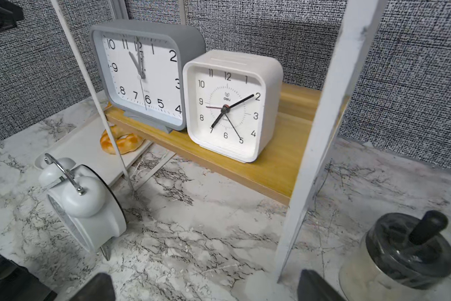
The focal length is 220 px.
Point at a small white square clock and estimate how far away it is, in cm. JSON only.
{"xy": [232, 82], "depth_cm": 20.4}
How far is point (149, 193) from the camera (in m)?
0.44
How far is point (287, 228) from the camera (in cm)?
21.6
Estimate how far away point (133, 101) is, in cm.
31.3
